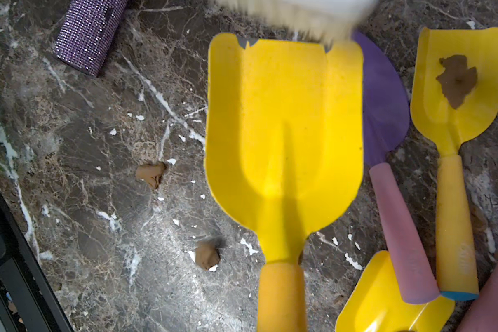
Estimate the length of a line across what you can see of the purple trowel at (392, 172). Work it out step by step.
True size ≈ 19.9 cm
Edges: (372, 42), (414, 303)
Size in the image = √((414 - 372)² + (303 - 42)²) = 264 px
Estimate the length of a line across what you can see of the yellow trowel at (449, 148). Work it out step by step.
True size ≈ 18.6 cm
Edges: (436, 272), (463, 30)
Size in the image = √((463 - 436)² + (272 - 30)²) = 244 px
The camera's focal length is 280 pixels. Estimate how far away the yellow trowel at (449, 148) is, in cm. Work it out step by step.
Depth = focal length × true size / size in the image = 280 × 18.6 / 244 = 21.3 cm
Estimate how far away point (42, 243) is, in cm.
27.5
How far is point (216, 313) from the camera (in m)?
0.248
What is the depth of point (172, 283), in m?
0.255
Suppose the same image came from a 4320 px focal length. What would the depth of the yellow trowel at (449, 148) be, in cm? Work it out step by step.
Depth = focal length × true size / size in the image = 4320 × 18.6 / 244 = 329.3 cm
